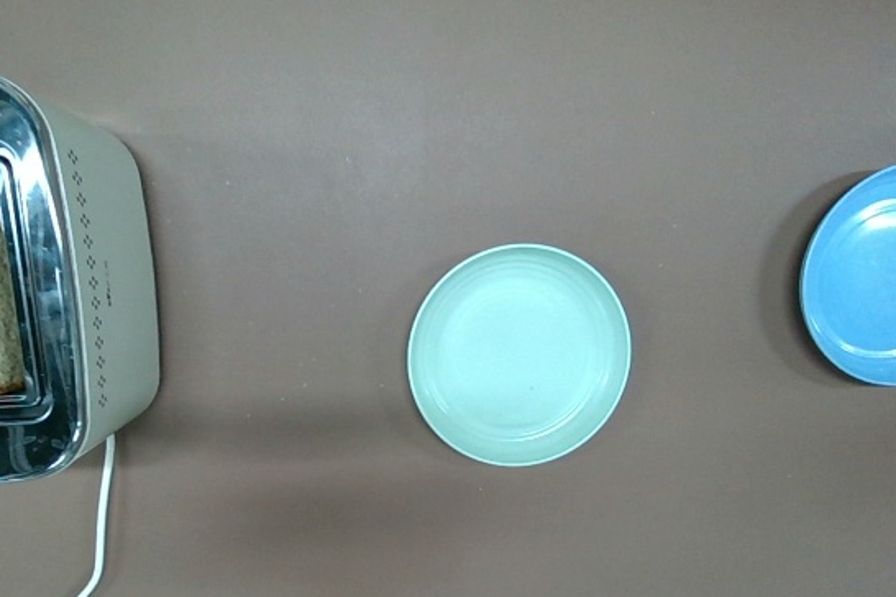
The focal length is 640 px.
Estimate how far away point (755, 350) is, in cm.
58.9
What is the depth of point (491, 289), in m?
0.566
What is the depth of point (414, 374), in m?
0.563
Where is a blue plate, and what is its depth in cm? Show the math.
Location: (850, 259)
Opposite edges: (848, 192), (848, 373)
Apparent size = 373 - 192 = 181 px
Physical size: about 16.0 cm
Depth = focal length * physical size / apparent size = 640 * 16.0 / 181 = 56.6 cm
